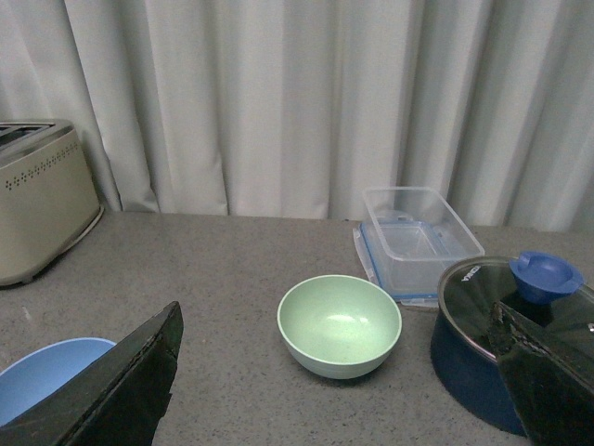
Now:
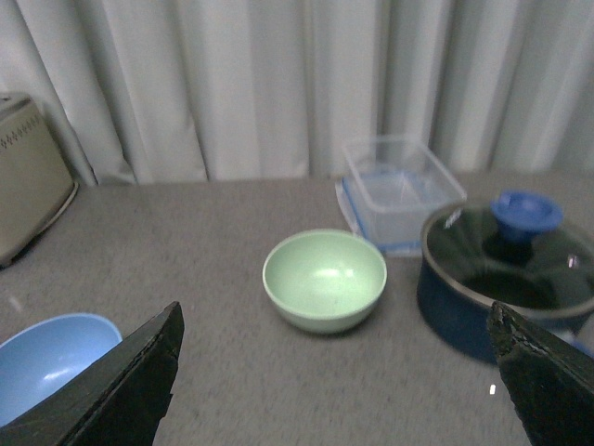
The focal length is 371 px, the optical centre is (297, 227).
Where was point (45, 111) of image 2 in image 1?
[83, 138]
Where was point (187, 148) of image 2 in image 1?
[211, 182]
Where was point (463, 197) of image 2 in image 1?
[481, 252]
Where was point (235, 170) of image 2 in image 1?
[255, 207]
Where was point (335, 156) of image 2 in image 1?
[354, 201]
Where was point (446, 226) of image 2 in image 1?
[464, 280]
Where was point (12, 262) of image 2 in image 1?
[33, 279]
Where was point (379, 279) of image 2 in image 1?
[393, 329]
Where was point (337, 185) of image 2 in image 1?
[355, 230]
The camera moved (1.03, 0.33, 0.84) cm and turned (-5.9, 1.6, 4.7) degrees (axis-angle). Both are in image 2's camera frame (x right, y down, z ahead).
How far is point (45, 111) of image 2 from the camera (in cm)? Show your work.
In image 1: (83, 138)
Lens distortion: small
Without the rotation = (83, 138) rotated by (5.9, -1.6, -4.7) degrees = (54, 114)
Parallax in x = 54 − 45 = 9 px, too small to triangulate
Depth ≈ 60.8 cm
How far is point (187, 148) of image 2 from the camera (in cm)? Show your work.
In image 1: (211, 182)
Lens distortion: small
Without the rotation = (211, 182) rotated by (5.9, -1.6, -4.7) degrees = (193, 150)
Parallax in x = 193 − 187 = 6 px, too small to triangulate
Depth ≈ 65.2 cm
